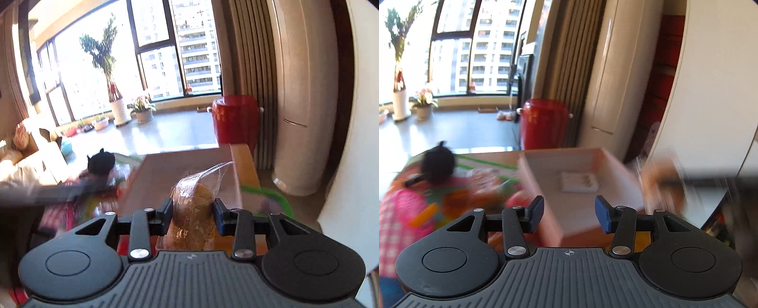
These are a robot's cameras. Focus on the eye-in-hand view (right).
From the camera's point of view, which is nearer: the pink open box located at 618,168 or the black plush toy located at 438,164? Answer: the black plush toy
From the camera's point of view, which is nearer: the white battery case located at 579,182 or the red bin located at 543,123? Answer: the white battery case
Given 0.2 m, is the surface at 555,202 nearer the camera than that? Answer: no
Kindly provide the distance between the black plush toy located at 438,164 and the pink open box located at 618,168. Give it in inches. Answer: 14.2 in
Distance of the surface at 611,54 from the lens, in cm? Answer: 79.1 cm
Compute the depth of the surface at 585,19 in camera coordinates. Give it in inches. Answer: 31.8 in
